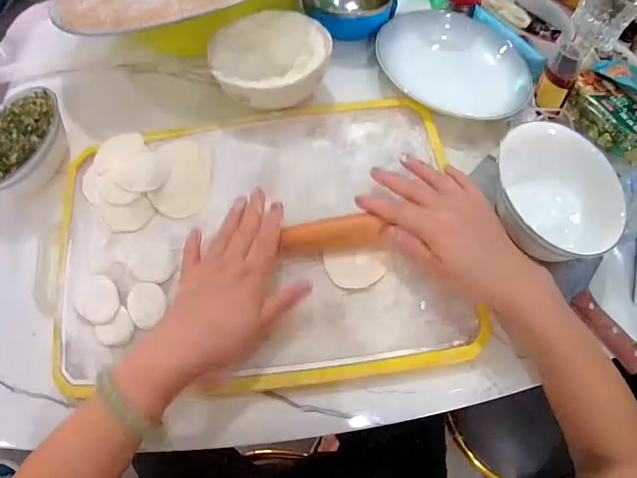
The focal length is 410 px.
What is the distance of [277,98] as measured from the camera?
0.413 m

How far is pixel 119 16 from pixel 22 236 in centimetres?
28.6

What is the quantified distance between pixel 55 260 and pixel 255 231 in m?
0.236

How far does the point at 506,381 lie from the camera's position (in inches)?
13.99

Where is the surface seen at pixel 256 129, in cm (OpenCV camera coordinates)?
(-6.7, -12.2, 44.2)

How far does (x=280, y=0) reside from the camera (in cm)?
47.4

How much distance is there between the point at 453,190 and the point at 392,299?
115mm

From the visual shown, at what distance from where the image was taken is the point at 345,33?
490mm

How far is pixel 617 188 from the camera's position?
0.381 meters

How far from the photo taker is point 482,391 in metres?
0.351

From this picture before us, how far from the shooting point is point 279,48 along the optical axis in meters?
0.446

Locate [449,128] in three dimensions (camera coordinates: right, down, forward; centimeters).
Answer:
(15.3, -12.9, 45.0)

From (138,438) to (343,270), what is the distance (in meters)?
0.231

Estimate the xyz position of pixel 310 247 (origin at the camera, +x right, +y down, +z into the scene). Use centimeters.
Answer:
(-0.7, 0.7, 36.5)

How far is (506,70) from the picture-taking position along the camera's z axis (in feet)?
1.505

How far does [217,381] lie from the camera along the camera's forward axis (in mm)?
341

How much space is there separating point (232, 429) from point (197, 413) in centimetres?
3.6

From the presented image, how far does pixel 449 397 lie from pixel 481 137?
0.989 ft
